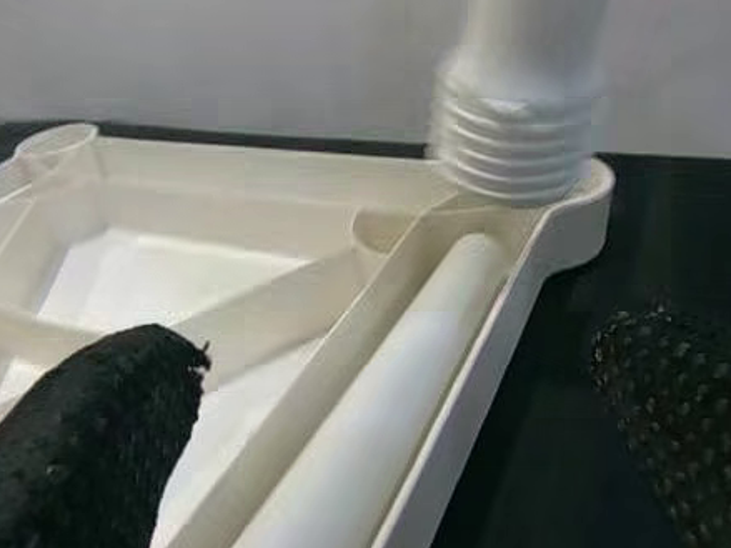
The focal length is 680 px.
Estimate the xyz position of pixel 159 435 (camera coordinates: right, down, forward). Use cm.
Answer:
(-2.5, 1.9, 8.0)

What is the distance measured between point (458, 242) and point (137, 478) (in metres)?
0.217

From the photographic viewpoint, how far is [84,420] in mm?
66

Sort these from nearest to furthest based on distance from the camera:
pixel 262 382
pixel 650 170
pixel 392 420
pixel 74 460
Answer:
1. pixel 74 460
2. pixel 392 420
3. pixel 262 382
4. pixel 650 170

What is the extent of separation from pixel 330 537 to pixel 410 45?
38.2cm

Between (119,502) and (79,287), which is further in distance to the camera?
(79,287)

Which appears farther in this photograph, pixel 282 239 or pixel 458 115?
pixel 282 239

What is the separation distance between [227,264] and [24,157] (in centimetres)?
15.0

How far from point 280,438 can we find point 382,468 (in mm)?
34

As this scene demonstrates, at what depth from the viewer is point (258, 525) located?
0.155 metres

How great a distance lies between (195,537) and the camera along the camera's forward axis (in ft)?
0.545

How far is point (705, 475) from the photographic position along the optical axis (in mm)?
74

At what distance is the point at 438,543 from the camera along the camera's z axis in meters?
0.202

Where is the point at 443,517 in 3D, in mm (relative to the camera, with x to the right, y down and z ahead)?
(24, 76, 209)

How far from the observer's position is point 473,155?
8.32 inches

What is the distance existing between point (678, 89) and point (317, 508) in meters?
0.381

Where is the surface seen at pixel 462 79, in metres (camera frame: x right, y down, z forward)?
(0.030, -0.061, 0.211)

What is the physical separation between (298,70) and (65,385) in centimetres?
45.8

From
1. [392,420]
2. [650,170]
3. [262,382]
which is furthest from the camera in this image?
[650,170]

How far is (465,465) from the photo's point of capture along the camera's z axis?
224 millimetres

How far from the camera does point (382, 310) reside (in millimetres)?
248

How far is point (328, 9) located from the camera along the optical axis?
0.470 metres
